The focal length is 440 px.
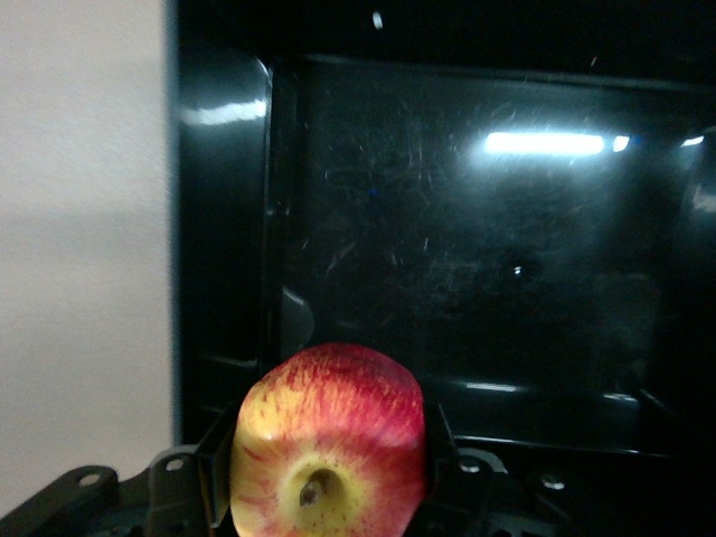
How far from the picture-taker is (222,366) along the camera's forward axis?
0.219 meters

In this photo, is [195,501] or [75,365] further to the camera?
[75,365]

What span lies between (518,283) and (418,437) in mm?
153

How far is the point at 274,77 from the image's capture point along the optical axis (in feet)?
0.772

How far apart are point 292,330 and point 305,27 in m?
0.165

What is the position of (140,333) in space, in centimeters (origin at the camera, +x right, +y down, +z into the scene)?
(-14.1, 3.9, 27.4)

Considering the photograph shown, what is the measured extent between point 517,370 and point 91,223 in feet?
0.901

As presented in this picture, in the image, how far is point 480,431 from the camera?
0.900 feet

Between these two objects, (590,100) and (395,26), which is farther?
(590,100)

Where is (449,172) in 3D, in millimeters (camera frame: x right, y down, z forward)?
(49, -57, 244)

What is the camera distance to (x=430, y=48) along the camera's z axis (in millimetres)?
210

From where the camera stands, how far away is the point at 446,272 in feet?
0.839

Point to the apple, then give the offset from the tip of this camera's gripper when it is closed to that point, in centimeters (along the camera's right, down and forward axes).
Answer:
(330, 436), offset (0.2, -1.6, -4.2)

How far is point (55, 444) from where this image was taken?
0.964 feet

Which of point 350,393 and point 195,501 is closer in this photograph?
point 195,501

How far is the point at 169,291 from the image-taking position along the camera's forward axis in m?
0.267

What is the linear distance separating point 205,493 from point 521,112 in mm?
230

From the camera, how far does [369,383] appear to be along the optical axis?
13.5cm

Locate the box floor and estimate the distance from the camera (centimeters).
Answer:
(470, 257), 25.3 centimeters
